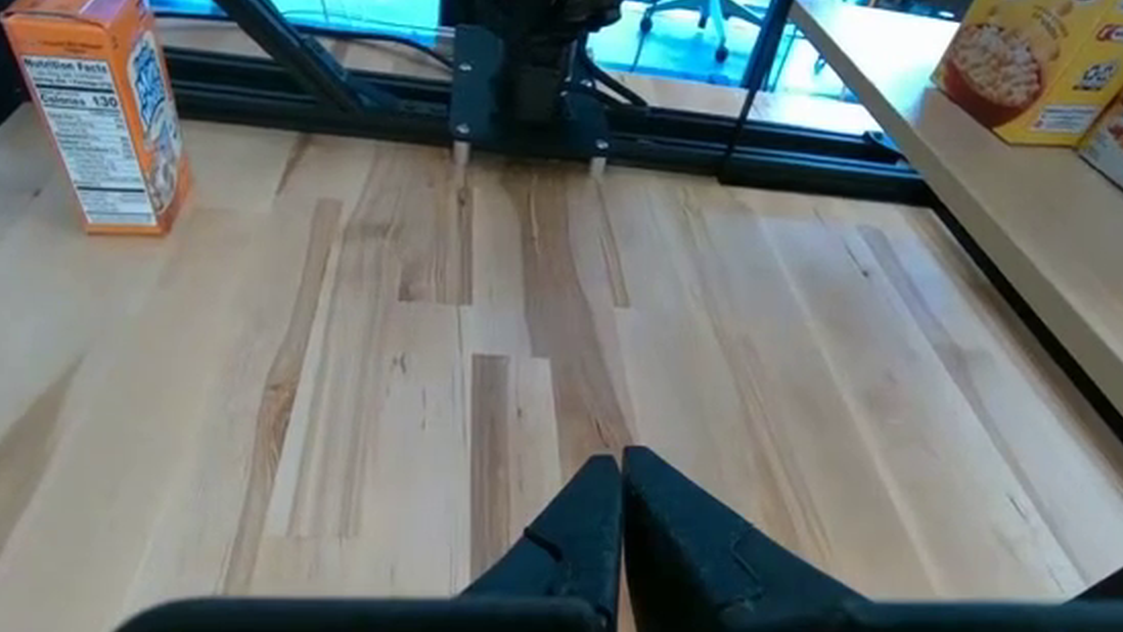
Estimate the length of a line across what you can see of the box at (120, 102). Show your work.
True size ≈ 6.7 cm
Edges: (50, 130), (169, 84)
Size in pixels = sqrt((169 - 50)^2 + (130 - 84)^2) = 128 px
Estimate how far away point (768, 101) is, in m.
0.642
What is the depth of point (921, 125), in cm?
33.0
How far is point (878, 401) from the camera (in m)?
0.404
